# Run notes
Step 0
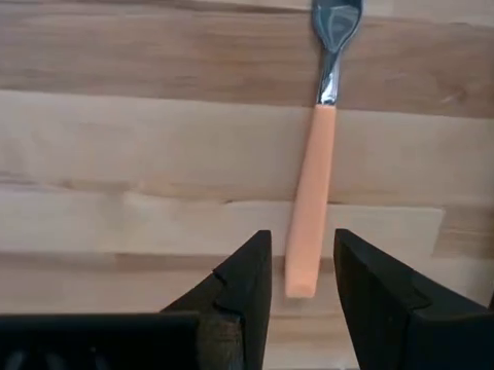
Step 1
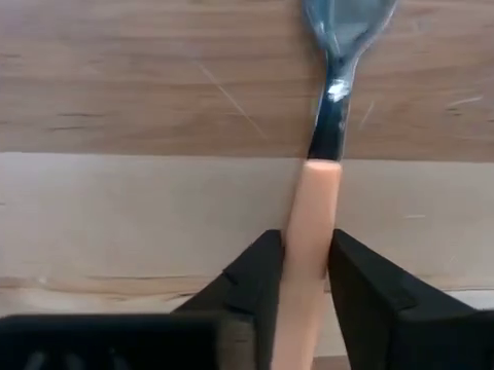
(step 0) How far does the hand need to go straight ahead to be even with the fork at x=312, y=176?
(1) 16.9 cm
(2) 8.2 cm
2
